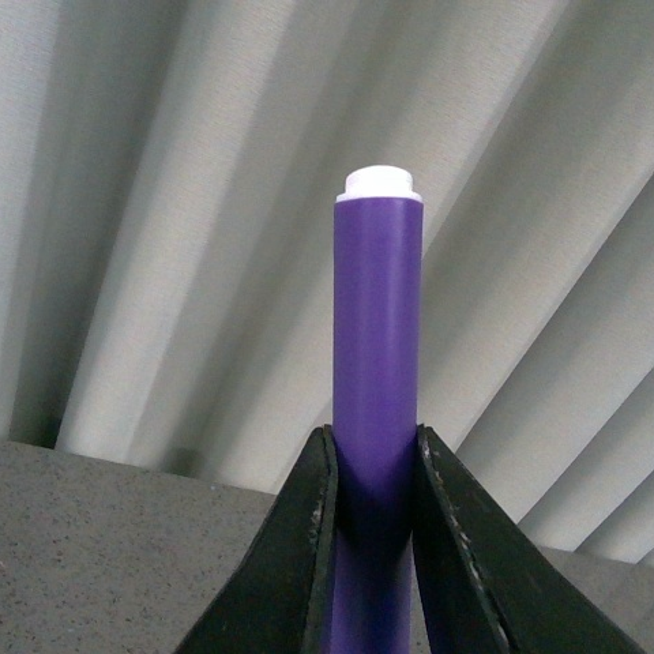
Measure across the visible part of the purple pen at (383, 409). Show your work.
Physical span ≈ 1.4 cm
Edge pixels: (332, 409), (415, 410)
Span in pixels = √((415 - 332)² + (410 - 409)²) = 83 px
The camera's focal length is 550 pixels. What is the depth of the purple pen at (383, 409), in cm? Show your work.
Depth = focal length × physical span / span in pixels = 550 × 1.4 / 83 = 9.3 cm
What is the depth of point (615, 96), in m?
0.37
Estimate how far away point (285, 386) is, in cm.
43.4
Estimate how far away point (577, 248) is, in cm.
40.7
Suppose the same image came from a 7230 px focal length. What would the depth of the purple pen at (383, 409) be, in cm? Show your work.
Depth = focal length × physical span / span in pixels = 7230 × 1.4 / 83 = 122.0 cm
